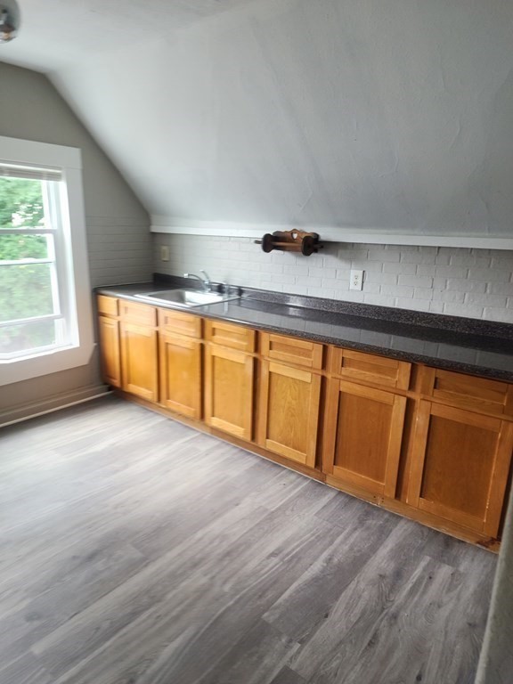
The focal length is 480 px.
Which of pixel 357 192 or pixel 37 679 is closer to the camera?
pixel 37 679

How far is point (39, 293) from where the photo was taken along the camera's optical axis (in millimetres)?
3412

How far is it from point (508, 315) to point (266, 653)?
6.22ft

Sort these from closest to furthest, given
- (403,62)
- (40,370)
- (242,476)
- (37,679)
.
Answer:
(37,679) < (403,62) < (242,476) < (40,370)

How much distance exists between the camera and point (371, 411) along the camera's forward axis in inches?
92.1

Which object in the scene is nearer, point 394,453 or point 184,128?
point 394,453

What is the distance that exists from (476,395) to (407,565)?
0.79m

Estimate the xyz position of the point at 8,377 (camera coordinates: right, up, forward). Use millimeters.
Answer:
(-1691, -240, 3238)

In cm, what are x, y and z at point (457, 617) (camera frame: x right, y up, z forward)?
(75, -103, 178)

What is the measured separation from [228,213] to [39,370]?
1.76 metres

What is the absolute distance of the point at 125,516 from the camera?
231cm

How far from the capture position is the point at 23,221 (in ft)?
10.6

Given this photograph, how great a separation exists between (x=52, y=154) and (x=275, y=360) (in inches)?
82.9

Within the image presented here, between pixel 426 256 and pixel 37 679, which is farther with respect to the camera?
pixel 426 256

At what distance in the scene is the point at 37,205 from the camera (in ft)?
10.8

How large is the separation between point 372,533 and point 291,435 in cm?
67

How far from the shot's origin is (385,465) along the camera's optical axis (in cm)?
234

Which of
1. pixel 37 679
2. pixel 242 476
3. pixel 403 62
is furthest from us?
pixel 242 476

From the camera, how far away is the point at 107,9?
2.16 metres

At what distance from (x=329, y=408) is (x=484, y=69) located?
5.25ft

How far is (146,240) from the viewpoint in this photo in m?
4.01

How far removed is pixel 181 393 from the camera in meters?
3.23

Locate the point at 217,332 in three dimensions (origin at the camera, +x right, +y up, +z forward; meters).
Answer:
(-0.24, 0.06, 2.91)
